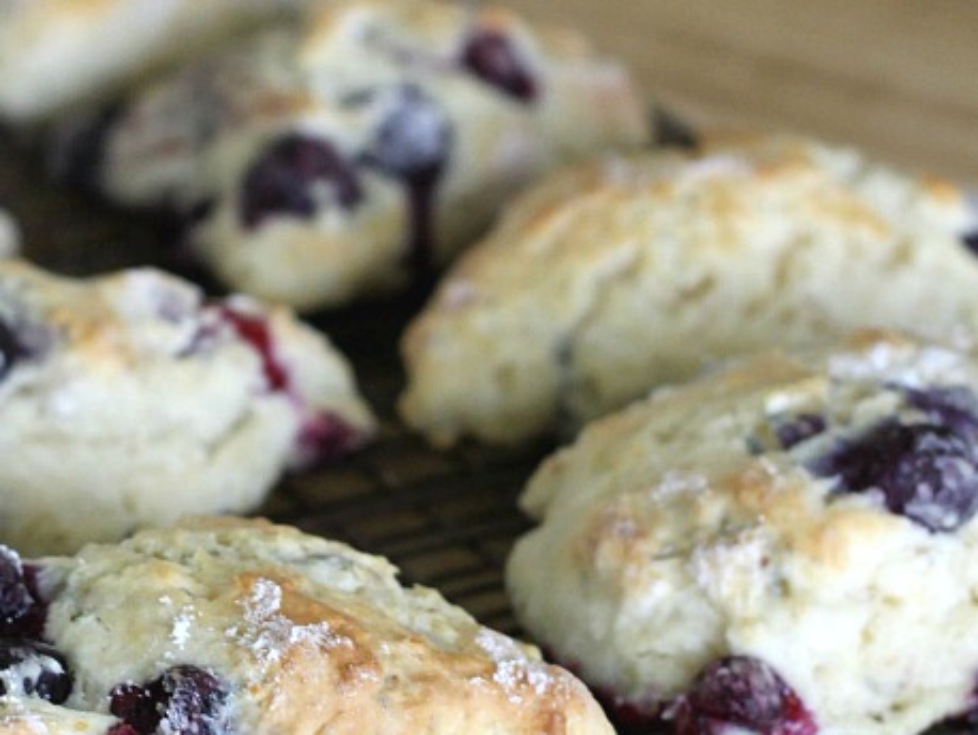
I want to know how far the dark blueberry in dough @ (744,708) is from the camera. (Unit: millimetres)
=> 494 mm from the camera.
I want to know how far the scone @ (178,725) is from the camera. (Unit: millimetres)
=> 464 mm from the camera.
